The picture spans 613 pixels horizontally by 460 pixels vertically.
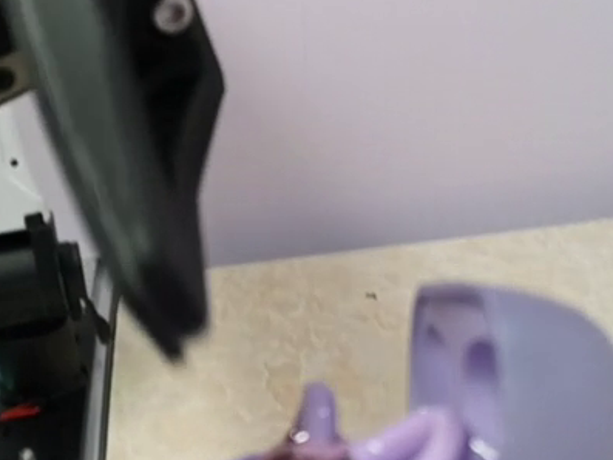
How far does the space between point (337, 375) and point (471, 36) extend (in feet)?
1.205

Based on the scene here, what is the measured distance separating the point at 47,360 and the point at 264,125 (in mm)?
318

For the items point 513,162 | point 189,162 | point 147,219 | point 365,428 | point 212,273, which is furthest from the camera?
point 513,162

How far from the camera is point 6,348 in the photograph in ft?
1.772

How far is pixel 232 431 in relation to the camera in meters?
0.538

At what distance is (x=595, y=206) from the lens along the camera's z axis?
86.5cm

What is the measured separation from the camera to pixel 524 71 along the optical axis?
777 mm

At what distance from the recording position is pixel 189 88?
0.119 meters

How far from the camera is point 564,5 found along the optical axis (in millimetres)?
753

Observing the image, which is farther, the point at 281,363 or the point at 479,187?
the point at 479,187

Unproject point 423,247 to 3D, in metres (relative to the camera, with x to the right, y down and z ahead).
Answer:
(0.116, 0.018, 0.772)

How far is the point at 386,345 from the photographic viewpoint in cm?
62.5

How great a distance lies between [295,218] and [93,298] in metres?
0.220

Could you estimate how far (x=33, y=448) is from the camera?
1.666ft

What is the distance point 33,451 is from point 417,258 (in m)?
0.402

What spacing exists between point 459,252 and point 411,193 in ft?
0.294

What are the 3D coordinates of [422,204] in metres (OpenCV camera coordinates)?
(0.122, -0.027, 0.822)

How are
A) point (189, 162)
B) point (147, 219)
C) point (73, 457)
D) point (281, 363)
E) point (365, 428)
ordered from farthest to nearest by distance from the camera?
point (281, 363) > point (365, 428) > point (73, 457) > point (189, 162) > point (147, 219)

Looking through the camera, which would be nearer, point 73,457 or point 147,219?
point 147,219

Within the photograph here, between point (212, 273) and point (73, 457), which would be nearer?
point (73, 457)

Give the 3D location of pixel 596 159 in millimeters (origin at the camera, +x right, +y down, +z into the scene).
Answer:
(321, -77, 839)

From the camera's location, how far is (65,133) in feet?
0.237

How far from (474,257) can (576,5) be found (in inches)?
10.87
